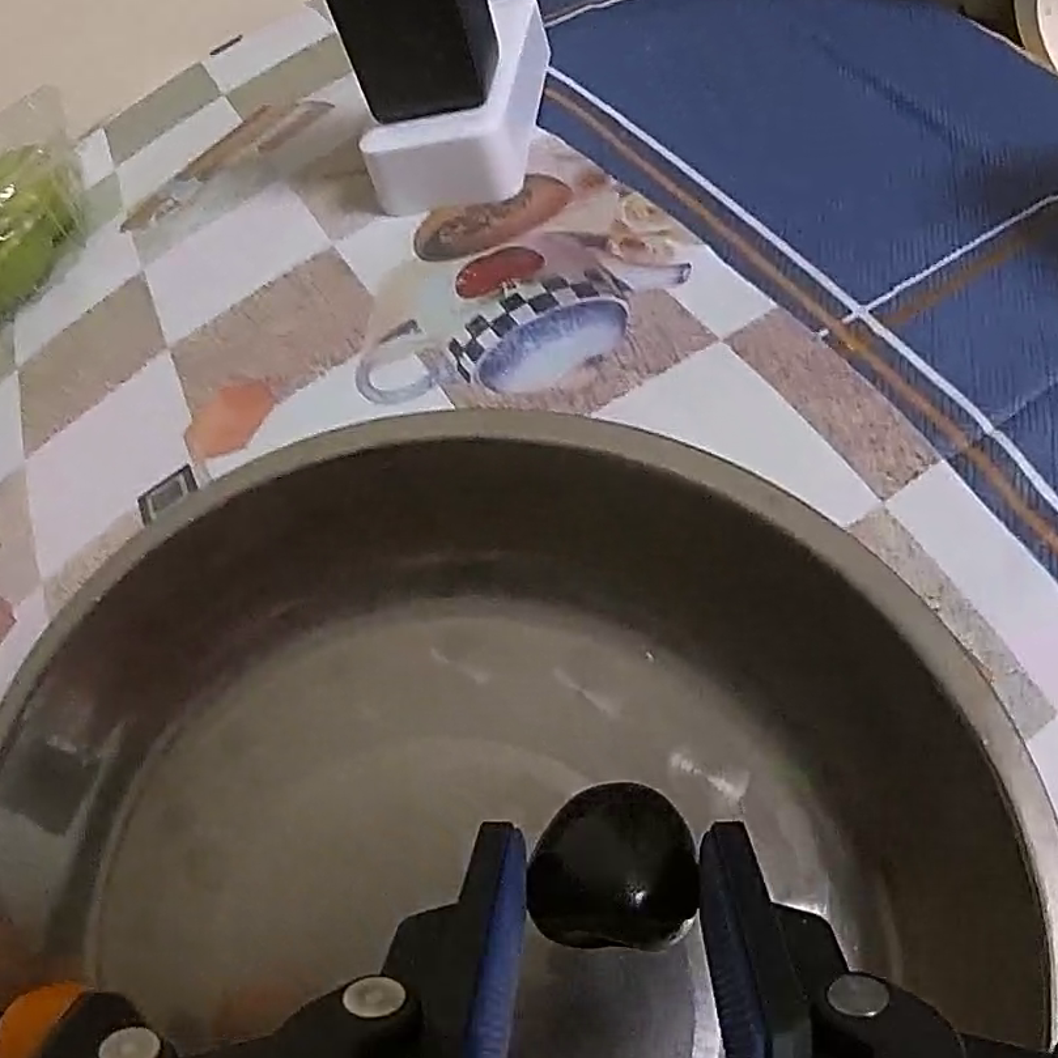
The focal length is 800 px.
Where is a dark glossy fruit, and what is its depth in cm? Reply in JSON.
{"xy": [615, 878], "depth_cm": 11.8}
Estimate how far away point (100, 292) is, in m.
0.248
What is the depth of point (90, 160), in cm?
30.1
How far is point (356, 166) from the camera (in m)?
0.248
